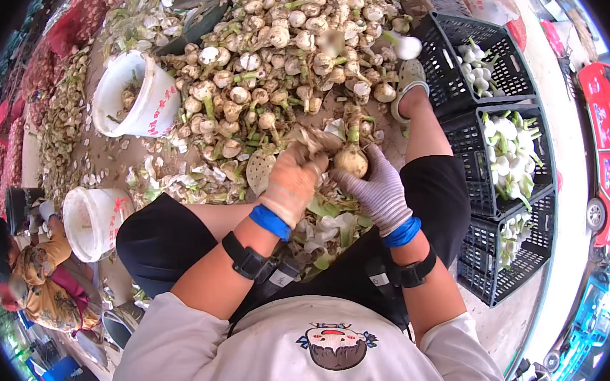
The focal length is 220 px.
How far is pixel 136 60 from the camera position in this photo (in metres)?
0.42

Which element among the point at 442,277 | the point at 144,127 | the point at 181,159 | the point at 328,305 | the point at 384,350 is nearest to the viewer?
the point at 384,350

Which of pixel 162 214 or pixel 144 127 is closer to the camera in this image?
pixel 162 214

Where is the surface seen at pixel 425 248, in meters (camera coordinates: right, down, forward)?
(0.164, 0.077, 0.259)

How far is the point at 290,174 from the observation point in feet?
0.84

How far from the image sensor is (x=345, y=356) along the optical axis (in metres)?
0.16

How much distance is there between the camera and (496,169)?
0.45 m

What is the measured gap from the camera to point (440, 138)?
0.44m

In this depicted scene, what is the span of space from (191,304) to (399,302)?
30.8 centimetres

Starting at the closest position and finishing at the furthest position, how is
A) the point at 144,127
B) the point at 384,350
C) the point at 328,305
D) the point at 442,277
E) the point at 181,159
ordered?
1. the point at 384,350
2. the point at 442,277
3. the point at 328,305
4. the point at 144,127
5. the point at 181,159

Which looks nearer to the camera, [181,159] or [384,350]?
[384,350]

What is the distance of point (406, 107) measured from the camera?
22.03 inches

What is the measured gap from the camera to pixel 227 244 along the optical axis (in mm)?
256

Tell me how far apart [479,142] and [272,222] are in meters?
0.54

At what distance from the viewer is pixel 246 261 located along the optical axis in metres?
0.25

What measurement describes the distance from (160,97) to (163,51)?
224 mm

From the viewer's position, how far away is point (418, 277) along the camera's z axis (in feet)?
0.82

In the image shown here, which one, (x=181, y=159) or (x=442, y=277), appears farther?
(x=181, y=159)

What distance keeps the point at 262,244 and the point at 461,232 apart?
1.120 ft

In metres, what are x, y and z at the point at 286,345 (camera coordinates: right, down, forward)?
(-0.017, 0.145, 0.168)

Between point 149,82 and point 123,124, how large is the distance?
12.2 cm

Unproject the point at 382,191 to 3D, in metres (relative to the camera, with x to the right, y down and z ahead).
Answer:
(0.099, 0.000, 0.269)

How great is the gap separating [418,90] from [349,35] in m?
0.26
